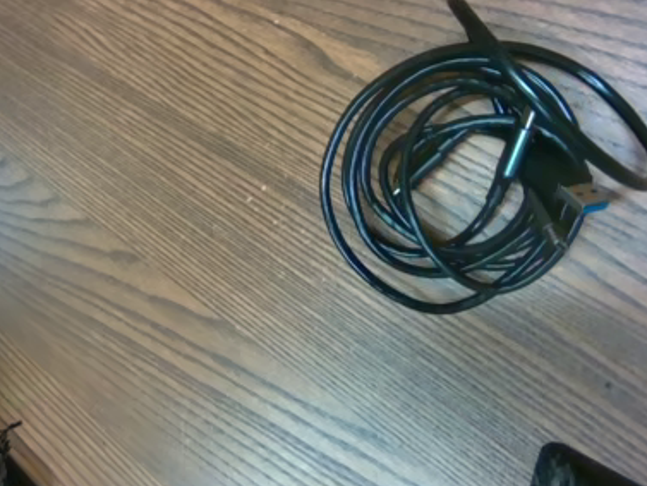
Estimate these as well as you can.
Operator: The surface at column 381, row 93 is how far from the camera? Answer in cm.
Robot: The depth is 24.6 centimetres.
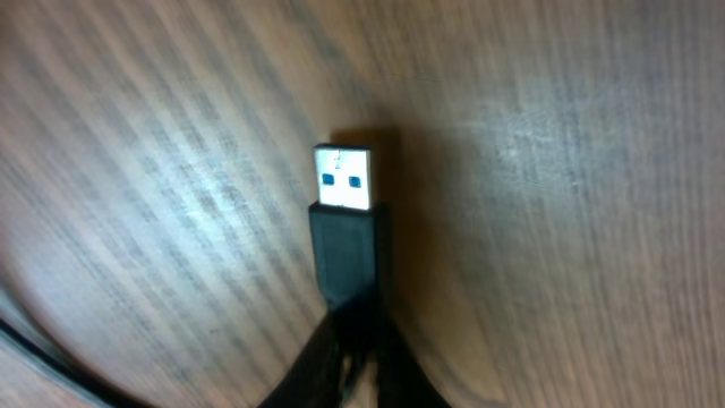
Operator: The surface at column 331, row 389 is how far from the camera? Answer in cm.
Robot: The depth is 6.8 centimetres.
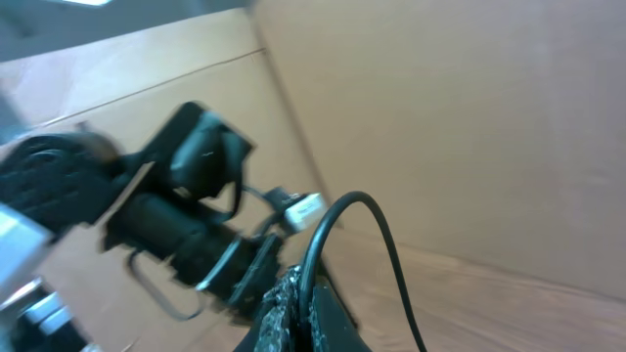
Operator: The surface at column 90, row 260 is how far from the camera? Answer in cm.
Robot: The depth is 77.2 centimetres.
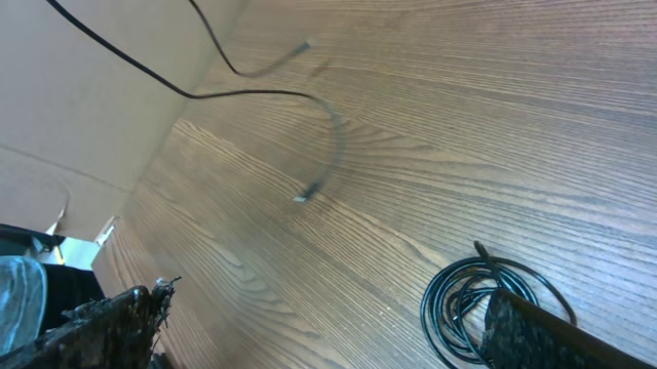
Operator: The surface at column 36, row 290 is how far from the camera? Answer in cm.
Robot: The depth is 87.9 centimetres.
